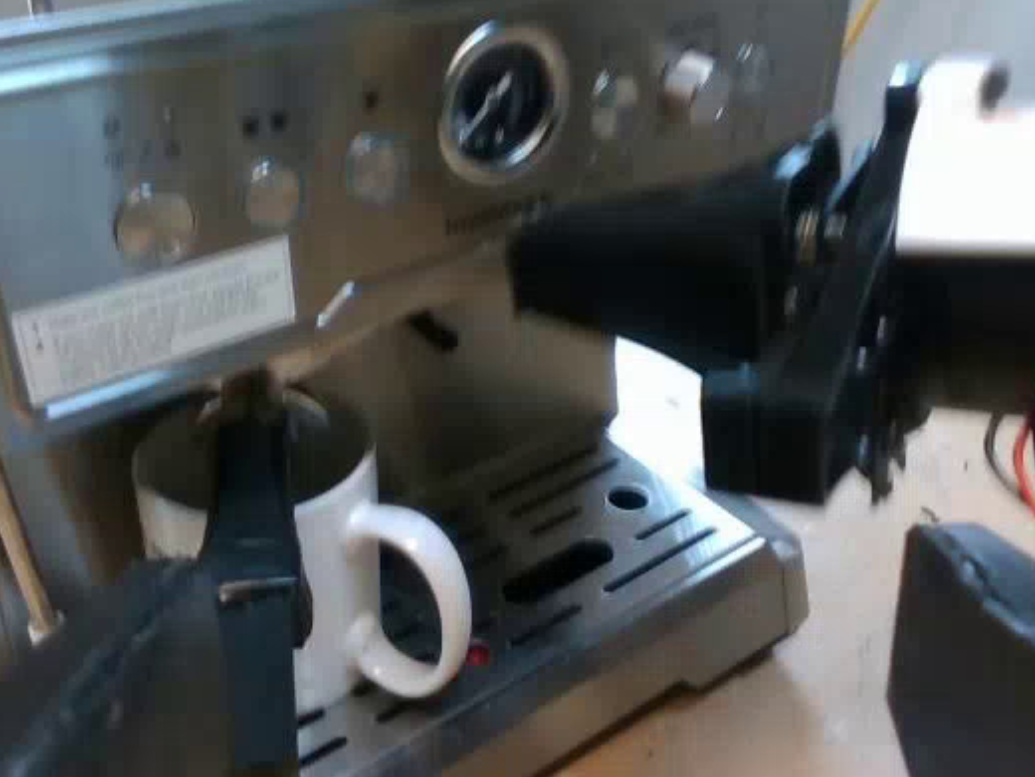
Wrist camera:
**The white instruction label, length end to end in inches? A rough figure will do.**
3

